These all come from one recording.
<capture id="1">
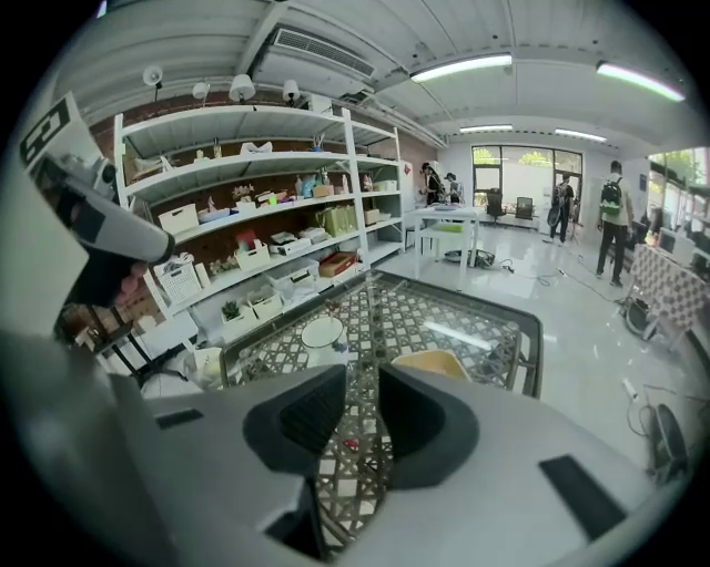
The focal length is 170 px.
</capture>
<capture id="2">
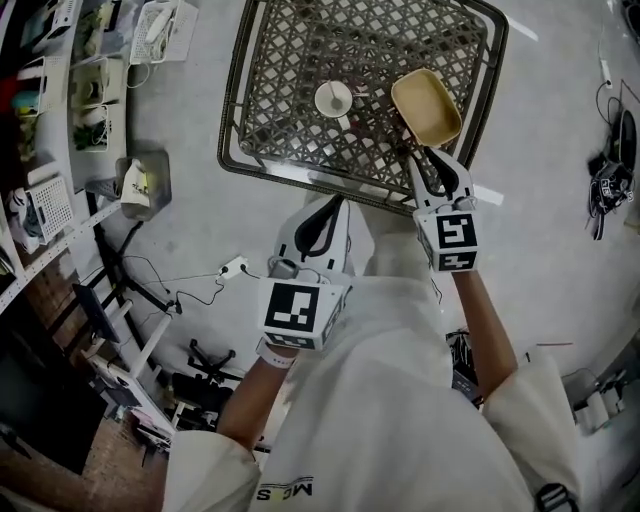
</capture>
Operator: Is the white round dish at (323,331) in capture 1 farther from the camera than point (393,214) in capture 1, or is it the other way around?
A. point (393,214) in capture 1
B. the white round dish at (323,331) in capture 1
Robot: A
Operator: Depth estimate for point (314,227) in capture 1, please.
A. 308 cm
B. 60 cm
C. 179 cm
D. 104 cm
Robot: C
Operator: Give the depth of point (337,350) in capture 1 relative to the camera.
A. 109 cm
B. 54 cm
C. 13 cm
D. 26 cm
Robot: D
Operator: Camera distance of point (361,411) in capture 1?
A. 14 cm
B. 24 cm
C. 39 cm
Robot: B
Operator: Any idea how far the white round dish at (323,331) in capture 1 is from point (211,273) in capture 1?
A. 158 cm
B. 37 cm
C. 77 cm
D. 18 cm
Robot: A
